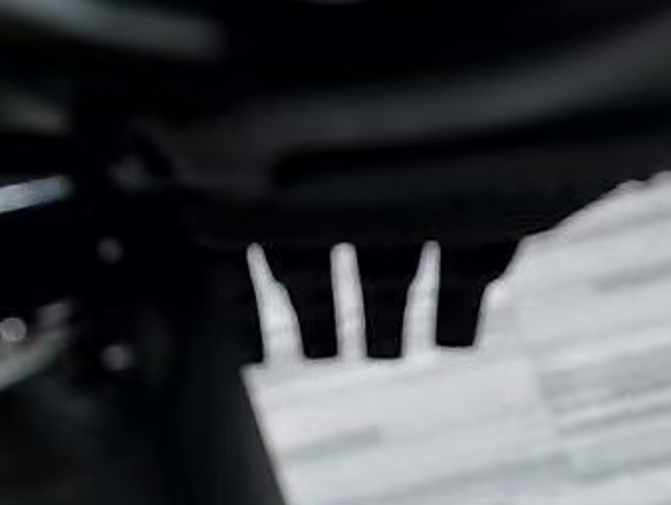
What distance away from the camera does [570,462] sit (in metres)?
0.57

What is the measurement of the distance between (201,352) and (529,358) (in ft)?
2.06

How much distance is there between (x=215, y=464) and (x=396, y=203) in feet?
0.11

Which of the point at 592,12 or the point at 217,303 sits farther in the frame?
the point at 217,303

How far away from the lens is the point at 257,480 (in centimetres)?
7.1

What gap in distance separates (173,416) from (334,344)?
0.08 metres

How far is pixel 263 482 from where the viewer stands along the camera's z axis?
72 millimetres

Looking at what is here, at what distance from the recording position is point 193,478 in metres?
0.06

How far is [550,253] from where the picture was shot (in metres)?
0.70

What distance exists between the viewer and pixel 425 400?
63.3 cm

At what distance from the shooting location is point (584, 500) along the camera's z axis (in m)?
0.55

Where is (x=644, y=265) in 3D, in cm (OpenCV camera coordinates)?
(35.3, 1.4, 67.3)

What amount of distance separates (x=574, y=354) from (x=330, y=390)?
273mm

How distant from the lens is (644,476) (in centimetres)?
55.7

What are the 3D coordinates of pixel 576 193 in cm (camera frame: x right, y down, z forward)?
(2.3, -0.5, 5.7)

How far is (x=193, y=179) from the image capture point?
0.183 feet

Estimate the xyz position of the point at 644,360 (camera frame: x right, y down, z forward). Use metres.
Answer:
(0.333, 0.115, 0.616)

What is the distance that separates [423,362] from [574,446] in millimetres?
183
